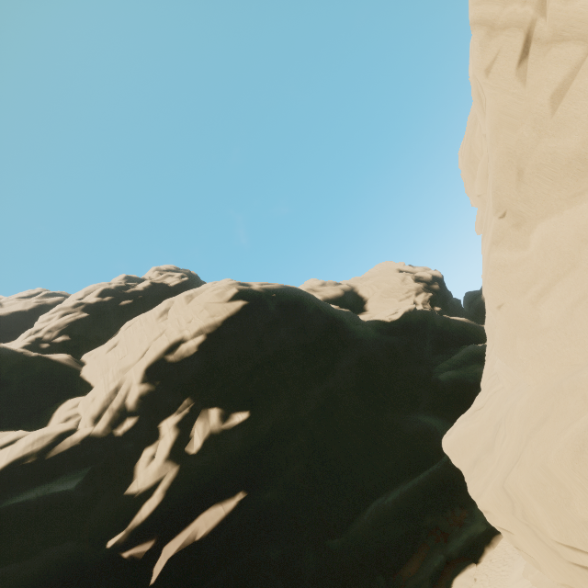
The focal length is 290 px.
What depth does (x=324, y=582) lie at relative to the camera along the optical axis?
70.3ft

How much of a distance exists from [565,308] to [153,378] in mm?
30947

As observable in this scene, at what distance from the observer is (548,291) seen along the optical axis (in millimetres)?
8031

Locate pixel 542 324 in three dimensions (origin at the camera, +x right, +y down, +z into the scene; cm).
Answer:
(689, 85, 816)

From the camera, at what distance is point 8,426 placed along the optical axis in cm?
3061

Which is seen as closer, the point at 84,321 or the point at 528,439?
the point at 528,439

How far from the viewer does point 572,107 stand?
8.17m

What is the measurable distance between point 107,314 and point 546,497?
2186 inches

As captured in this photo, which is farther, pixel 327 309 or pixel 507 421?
pixel 327 309

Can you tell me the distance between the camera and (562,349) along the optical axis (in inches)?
300

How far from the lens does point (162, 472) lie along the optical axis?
24484 millimetres

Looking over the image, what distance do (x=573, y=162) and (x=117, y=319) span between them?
185 feet

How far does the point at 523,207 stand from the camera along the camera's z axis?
29.5 ft

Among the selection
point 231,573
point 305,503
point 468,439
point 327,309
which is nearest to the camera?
point 468,439

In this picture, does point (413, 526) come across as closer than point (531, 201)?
No

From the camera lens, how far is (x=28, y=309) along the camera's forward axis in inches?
2259

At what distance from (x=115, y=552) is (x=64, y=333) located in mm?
34210

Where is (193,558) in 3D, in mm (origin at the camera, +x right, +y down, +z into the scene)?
(-7004, 18390, 20469)

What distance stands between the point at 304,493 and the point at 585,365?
25.1 metres

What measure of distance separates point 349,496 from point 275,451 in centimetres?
729

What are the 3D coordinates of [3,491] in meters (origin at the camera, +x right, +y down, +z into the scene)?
(-22.55, 15.28, 22.80)

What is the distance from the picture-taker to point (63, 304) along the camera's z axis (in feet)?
160

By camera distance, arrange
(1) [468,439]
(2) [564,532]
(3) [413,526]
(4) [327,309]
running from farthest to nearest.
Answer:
1. (4) [327,309]
2. (3) [413,526]
3. (1) [468,439]
4. (2) [564,532]
